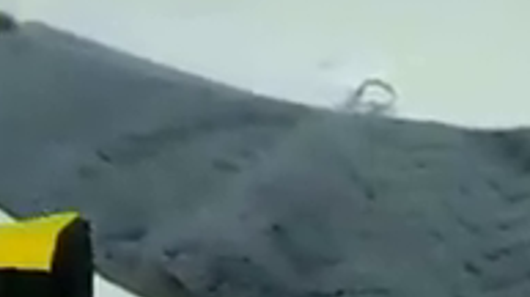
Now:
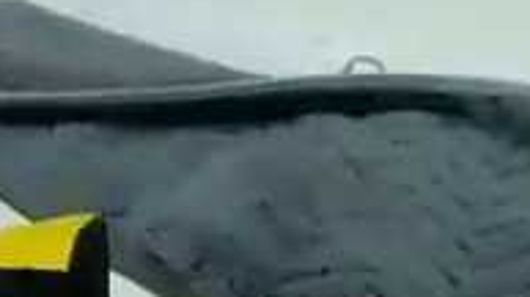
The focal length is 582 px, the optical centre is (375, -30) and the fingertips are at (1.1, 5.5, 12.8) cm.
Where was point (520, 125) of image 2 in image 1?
[528, 151]
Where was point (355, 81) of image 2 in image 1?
[367, 105]
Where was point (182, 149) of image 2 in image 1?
[198, 172]
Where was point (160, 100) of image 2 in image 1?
[173, 122]
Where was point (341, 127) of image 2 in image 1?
[354, 152]
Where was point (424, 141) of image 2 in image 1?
[433, 166]
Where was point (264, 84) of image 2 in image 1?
[276, 107]
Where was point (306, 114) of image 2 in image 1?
[319, 138]
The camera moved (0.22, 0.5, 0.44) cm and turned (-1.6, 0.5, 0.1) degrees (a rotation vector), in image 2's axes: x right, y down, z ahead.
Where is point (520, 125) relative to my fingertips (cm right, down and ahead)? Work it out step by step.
Match in image 1: (528, 151)
Lens distortion: too large to triangulate
Estimated depth ≈ 24.9 cm
Right of the camera ≈ 6.5 cm
Down from the camera ≈ 6.9 cm
From the fingertips = (right, down, depth) − fingertips = (6.5, 6.9, 24.9) − (1.1, 5.5, 12.8) = (5.4, 1.4, 12.1) cm
Would closing now pinch that exact spot? no
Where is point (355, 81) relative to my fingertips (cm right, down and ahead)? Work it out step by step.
Match in image 1: (367, 105)
Lens distortion: small
Corrected for the turn = (367, 105) rotated by (1.6, -0.5, -0.1) degrees = (362, 88)
Parallax in x = 362 − 355 = 7 px, too small to triangulate
Estimated depth ≈ 28.3 cm
Right of the camera = (x − centre x) × depth ÷ focal length = (355 − 375) × 28.3 ÷ 582 = -1.0 cm
Down from the camera = (y − centre y) × depth ÷ focal length = (81 − (-30)) × 28.3 ÷ 582 = 5.4 cm
From the fingertips = (right, down, depth) − fingertips = (-1.0, 5.4, 28.3) − (1.1, 5.5, 12.8) = (-2.1, -0.1, 15.5) cm
Would closing now pinch that exact spot? no
